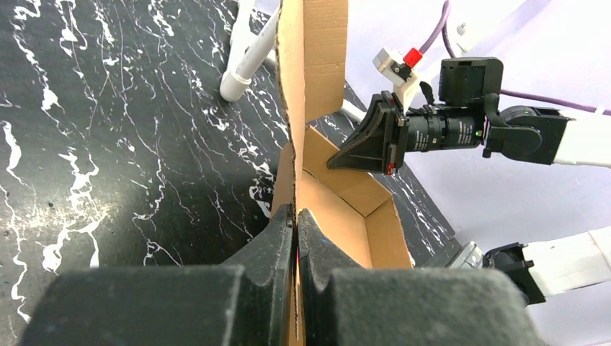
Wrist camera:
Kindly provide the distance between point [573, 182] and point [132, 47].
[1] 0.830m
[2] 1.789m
1
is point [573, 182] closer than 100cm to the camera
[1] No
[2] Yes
2
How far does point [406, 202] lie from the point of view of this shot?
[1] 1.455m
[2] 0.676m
2
